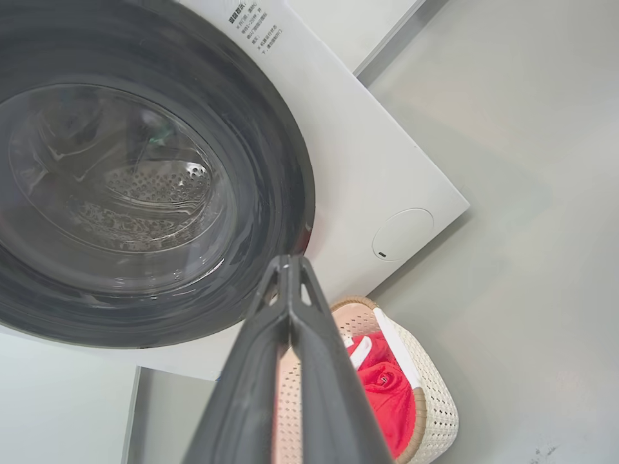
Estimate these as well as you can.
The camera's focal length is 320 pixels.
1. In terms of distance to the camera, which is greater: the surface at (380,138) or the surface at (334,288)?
The surface at (334,288), by depth.
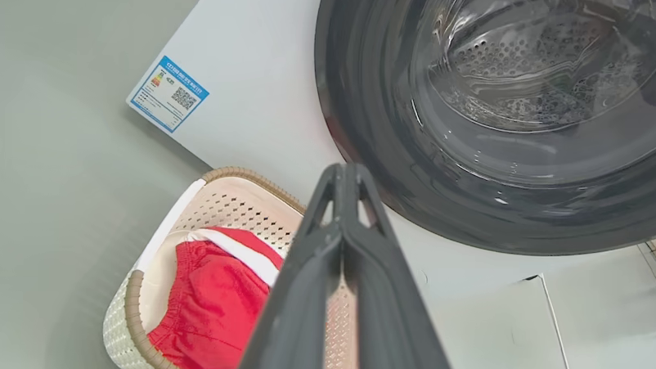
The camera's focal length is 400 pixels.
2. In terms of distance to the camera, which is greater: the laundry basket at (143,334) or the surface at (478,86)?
The surface at (478,86), by depth.
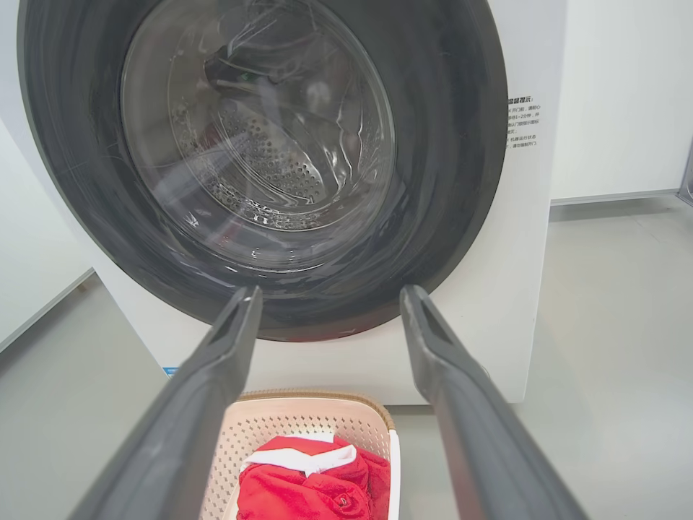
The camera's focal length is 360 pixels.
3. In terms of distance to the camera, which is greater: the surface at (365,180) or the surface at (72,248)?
The surface at (72,248), by depth.
